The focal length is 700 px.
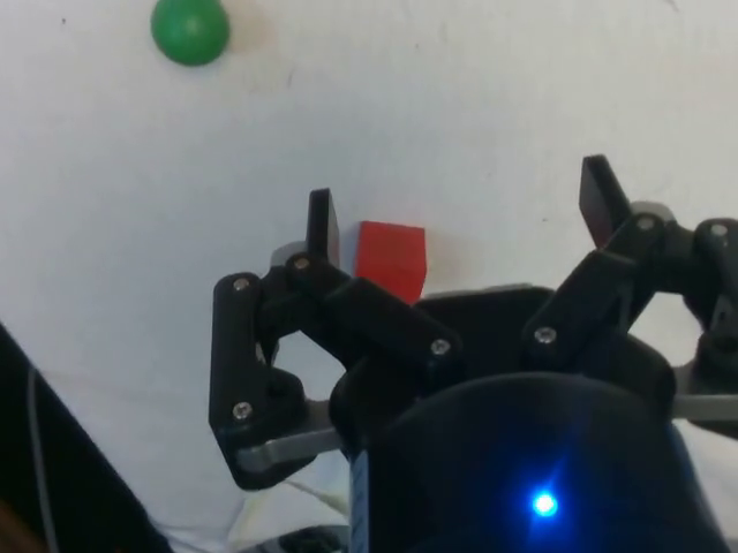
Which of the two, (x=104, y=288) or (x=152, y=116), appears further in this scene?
(x=104, y=288)

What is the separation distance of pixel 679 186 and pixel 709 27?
4.41 inches

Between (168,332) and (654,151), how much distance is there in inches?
15.96

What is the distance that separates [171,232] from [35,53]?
0.488ft

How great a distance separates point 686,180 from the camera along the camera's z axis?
19.15 inches

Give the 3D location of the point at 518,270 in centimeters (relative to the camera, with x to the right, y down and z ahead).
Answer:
(11.4, -1.4, 54.4)

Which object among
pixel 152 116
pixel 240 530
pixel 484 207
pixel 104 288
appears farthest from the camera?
pixel 240 530

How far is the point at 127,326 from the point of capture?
1.960 ft

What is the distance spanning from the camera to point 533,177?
488 mm

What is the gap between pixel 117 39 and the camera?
433mm

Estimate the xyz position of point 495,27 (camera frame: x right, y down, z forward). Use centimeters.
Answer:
(7.4, -15.6, 42.0)

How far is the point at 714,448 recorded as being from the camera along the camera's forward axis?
0.684 m

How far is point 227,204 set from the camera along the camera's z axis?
511mm

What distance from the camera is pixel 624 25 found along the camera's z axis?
0.418 metres

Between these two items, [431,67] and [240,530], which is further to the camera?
[240,530]

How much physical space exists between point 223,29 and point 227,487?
20.13 inches

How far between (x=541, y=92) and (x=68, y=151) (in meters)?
0.320

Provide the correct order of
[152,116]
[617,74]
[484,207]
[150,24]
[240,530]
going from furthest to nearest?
[240,530] > [484,207] > [152,116] > [617,74] > [150,24]

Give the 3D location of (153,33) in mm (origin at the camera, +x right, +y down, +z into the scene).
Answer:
(-122, -144, 398)

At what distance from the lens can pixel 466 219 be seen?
0.513 m

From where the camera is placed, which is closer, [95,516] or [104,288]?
[104,288]

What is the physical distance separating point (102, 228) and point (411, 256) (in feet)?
0.769

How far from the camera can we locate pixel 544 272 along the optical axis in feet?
1.787
